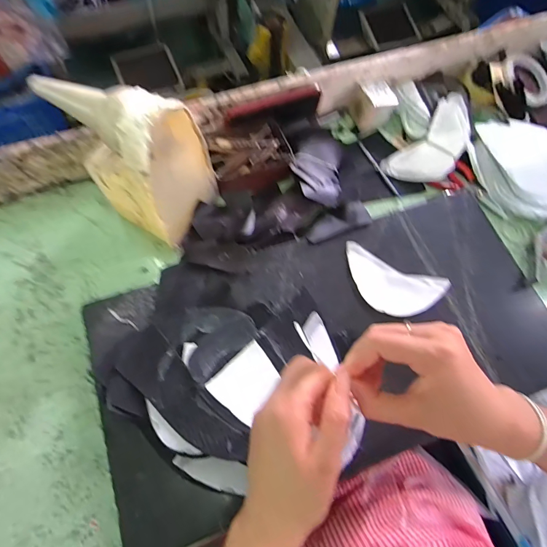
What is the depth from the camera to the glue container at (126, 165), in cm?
45.8
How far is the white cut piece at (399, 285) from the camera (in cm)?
48.8
